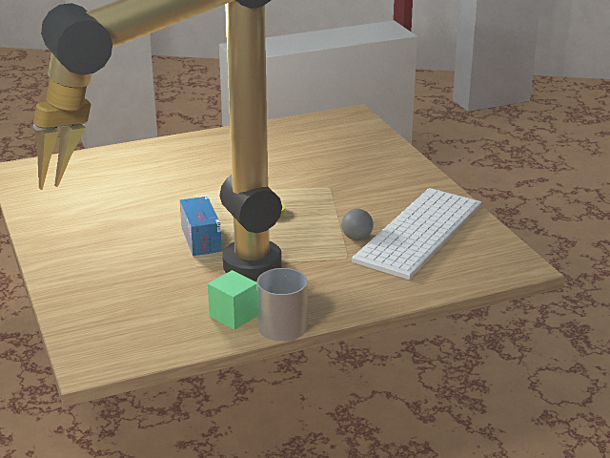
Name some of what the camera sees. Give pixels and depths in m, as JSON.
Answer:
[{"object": "box", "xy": [233, 300], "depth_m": 1.916}, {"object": "keyboard", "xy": [416, 233], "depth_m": 2.224}]

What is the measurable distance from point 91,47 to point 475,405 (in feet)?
4.911

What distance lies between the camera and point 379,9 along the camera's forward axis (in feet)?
15.439

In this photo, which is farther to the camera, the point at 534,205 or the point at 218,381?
the point at 534,205

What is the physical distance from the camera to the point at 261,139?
6.486 feet

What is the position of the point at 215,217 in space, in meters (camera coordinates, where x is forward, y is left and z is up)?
(2.177, 0.182, 0.024)

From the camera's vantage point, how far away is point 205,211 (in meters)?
2.199

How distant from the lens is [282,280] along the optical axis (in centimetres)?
195.6

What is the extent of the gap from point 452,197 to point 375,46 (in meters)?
1.205

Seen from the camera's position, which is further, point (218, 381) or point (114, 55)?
point (114, 55)

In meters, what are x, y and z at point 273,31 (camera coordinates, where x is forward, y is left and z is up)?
(4.830, 0.145, 0.896)

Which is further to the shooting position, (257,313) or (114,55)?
(114,55)

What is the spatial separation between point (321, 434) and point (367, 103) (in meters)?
1.301

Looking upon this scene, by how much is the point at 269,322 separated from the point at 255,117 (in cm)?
37.2

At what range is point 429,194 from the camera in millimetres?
2377

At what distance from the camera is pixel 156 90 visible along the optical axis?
4600 mm

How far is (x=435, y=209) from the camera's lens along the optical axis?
91.12 inches

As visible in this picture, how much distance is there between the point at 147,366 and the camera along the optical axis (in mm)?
1851
